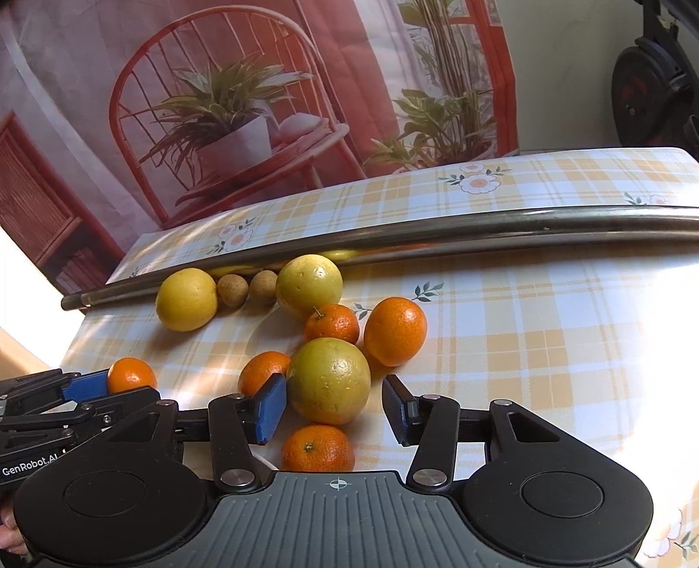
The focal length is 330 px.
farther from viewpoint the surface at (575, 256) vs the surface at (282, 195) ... the surface at (282, 195)
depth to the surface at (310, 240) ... 25.0 cm
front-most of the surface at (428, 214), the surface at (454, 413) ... the surface at (454, 413)
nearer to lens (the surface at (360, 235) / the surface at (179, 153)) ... the surface at (360, 235)
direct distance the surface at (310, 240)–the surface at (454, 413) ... 19.1 cm
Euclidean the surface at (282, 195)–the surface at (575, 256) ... 55.8 cm
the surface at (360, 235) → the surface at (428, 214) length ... 7.6 cm
